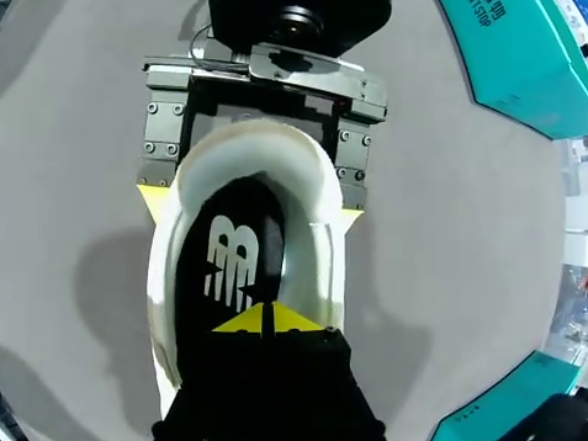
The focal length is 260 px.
**Question:** distance camera the insole at column 238, row 253
**Answer:** Its depth is about 13.5 cm.

**Question:** distance from camera to the point at column 423, row 164?
**Answer:** The camera is 20.7 cm from the point at column 423, row 164.

**Question:** For this photo, is the point at column 212, row 117 or the point at column 443, row 69 closer to the camera?
**Answer:** The point at column 212, row 117 is closest.

**Question:** please estimate depth for the point at column 432, row 170
**Answer:** About 21.0 cm.

**Question:** Estimate the distance from the camera to the point at column 375, row 38.
**Answer:** Roughly 19.6 cm.

**Question:** How far is the insole at column 238, row 253 to the point at column 212, row 117?
**Answer:** 10.0 cm

**Question:** Range to the point at column 476, row 306?
**Answer:** 23.3 cm from the camera.

